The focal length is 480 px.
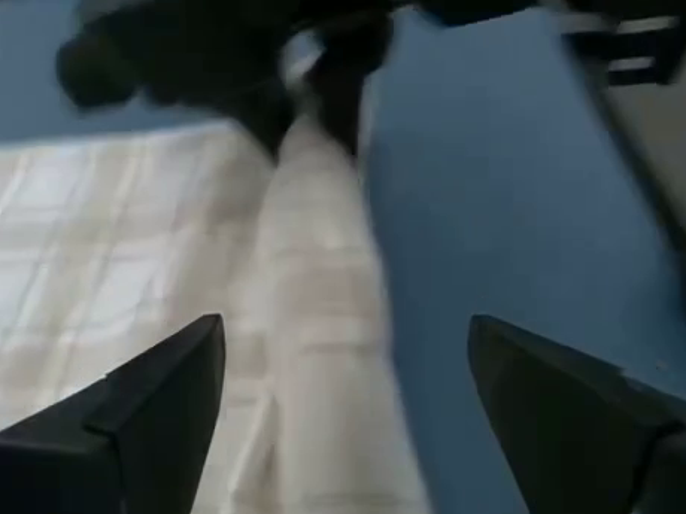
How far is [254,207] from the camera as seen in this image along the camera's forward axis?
250mm

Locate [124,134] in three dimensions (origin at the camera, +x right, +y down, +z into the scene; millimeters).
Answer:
(-138, -77, 293)

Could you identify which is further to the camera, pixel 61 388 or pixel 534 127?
pixel 534 127

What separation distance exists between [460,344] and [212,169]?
0.16 meters

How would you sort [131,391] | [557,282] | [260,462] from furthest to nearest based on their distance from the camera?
[557,282], [260,462], [131,391]

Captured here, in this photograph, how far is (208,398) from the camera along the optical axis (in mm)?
89

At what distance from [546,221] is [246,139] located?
0.17 meters

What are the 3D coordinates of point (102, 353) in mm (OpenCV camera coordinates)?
(-103, 42, 198)

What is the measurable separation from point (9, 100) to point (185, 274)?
8.92 inches

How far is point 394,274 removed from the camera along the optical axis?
225 millimetres

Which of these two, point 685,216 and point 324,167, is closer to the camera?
point 324,167

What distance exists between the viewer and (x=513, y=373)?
0.09 metres

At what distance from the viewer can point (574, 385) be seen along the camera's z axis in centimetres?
7.4

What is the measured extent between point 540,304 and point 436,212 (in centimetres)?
6.7

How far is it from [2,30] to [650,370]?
20.44 inches

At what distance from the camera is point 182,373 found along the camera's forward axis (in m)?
0.08

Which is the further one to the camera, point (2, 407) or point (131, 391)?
point (2, 407)

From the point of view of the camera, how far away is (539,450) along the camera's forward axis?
84 mm

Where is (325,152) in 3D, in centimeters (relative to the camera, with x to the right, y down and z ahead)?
(-0.7, -4.0, 18.8)

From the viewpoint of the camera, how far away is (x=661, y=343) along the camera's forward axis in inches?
8.01

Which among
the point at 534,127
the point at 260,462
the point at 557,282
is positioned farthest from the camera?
the point at 534,127

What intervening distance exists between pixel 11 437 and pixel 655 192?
0.946ft

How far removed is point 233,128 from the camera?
0.960 feet
